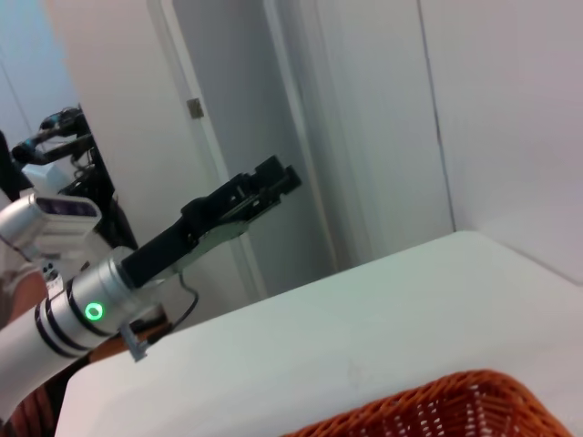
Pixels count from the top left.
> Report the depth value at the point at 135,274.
444 millimetres
